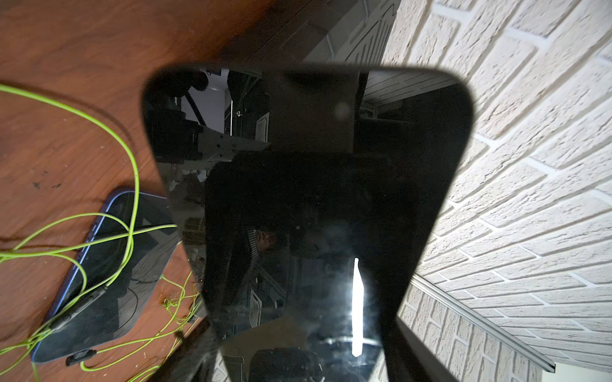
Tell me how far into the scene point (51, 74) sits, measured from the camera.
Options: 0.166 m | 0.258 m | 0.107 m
0.107 m
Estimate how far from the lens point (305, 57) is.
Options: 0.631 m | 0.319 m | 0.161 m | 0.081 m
0.161 m
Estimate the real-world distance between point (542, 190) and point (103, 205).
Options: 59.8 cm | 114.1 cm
59.8 cm
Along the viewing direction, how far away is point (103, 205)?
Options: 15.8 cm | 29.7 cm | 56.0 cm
15.8 cm
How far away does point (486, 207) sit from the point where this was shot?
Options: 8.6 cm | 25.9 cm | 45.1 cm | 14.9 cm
45.1 cm
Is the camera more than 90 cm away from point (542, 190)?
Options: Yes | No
No
